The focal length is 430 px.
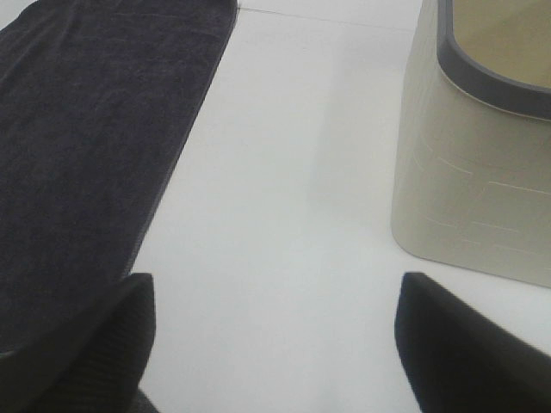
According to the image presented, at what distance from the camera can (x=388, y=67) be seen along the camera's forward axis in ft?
1.93

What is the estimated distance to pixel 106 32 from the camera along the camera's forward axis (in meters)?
0.61

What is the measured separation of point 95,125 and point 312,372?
1.147ft

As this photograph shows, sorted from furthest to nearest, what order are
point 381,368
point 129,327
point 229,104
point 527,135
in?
point 229,104
point 381,368
point 527,135
point 129,327

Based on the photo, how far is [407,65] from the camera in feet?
1.88

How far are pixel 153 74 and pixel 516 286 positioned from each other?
18.33 inches

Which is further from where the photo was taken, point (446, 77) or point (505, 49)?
point (505, 49)

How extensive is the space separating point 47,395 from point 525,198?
31.7 centimetres

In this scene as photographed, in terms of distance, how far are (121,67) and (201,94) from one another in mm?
114

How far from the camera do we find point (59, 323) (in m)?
0.35

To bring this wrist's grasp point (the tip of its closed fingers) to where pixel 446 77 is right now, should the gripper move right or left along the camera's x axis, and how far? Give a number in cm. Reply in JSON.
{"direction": "right", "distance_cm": 10.7}

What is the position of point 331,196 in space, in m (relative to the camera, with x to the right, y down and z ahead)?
(0.058, 0.005, 0.441)

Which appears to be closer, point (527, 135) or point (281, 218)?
point (527, 135)

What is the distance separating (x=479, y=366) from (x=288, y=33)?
612 mm

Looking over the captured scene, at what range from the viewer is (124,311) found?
9.7 cm

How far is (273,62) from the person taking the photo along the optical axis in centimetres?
58.3

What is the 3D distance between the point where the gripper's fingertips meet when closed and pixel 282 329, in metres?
0.24

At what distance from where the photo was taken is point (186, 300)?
36.3cm

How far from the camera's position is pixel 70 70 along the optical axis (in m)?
0.54

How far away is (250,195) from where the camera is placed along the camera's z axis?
437mm

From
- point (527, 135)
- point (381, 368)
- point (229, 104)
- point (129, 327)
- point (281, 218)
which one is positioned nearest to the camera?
point (129, 327)

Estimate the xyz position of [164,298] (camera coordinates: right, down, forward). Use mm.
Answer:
(-94, 90, 364)

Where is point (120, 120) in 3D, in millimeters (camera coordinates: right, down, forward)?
(-176, -82, 493)

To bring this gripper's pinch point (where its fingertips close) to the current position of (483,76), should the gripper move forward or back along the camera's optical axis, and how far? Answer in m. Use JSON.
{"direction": "forward", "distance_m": 0.128}

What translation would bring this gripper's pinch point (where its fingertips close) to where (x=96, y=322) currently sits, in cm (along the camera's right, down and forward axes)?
(-3.7, -0.5, -3.2)

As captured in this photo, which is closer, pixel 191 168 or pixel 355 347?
pixel 355 347

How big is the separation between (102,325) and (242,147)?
1.312 feet
